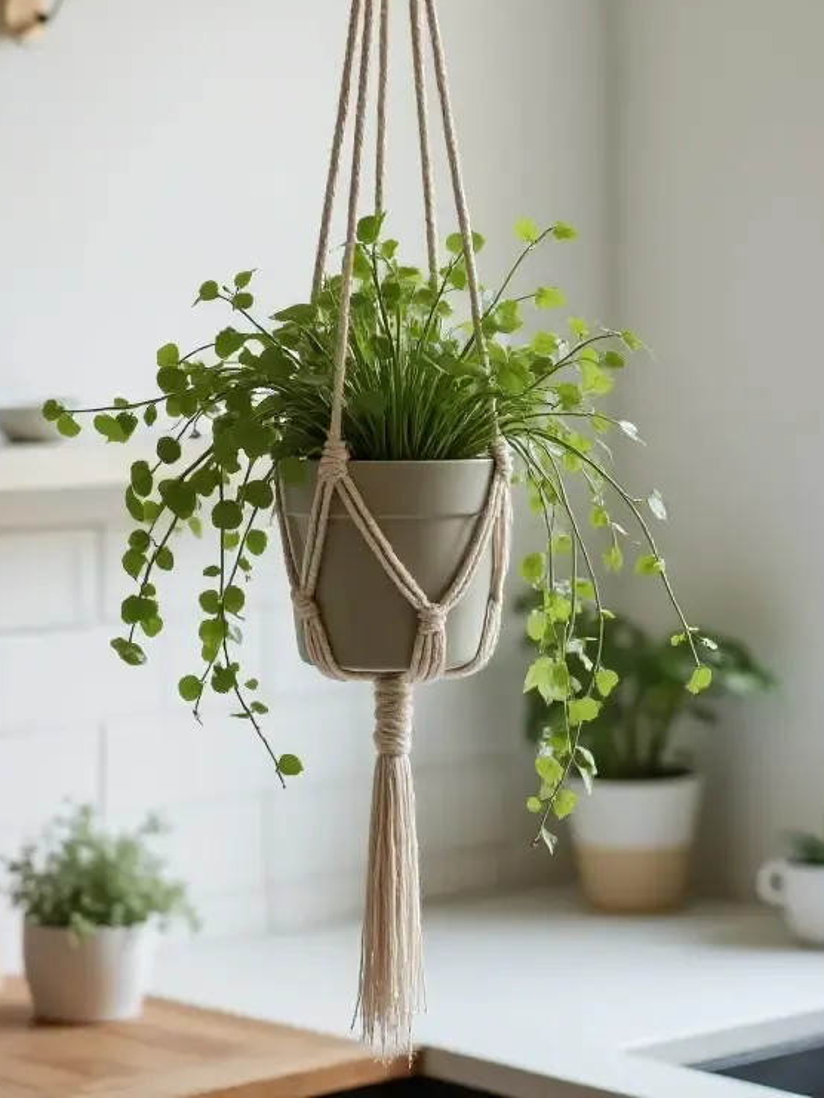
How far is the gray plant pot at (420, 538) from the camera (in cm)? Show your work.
Endpoints: (384, 461), (384, 675)
True size ≈ 14.2 cm
Apparent size = 675 − 461 = 214 px
Focal length ≈ 2500 px
Distance = focal length × true size ÷ apparent size = 2500 × 14.2 ÷ 214 = 165.9 cm
